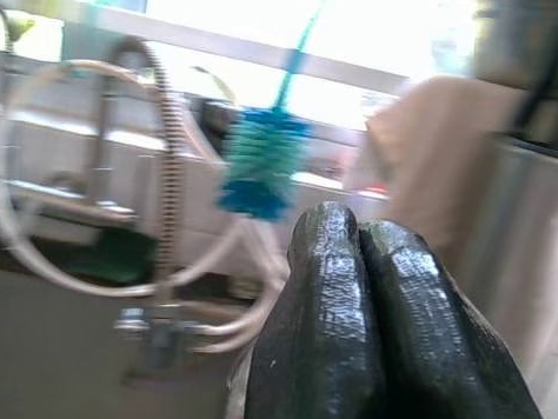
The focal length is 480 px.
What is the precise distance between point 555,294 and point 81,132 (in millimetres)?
426

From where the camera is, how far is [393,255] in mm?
72

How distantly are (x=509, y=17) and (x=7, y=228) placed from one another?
0.439m

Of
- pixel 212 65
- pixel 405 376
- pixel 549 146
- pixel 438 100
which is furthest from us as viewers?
pixel 212 65

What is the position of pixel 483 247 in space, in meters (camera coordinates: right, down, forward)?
(0.119, 0.022, 0.271)

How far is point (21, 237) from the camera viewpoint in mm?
420

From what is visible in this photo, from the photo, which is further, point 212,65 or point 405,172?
point 212,65

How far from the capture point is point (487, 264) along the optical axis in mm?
268

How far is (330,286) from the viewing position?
6.5 cm

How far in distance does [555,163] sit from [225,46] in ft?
1.178

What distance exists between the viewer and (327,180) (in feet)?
1.718

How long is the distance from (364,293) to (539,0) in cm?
33.2

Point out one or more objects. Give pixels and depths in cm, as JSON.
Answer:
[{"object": "faucet hoses", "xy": [146, 203], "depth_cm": 49.0}, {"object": "blue-green bottle brush", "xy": [261, 161], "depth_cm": 34.8}]

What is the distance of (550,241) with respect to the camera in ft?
0.812

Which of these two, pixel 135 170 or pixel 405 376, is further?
pixel 135 170

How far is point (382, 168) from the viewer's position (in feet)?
1.230

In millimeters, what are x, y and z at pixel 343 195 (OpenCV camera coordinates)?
(68, -14, 497)

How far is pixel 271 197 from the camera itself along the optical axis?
356mm
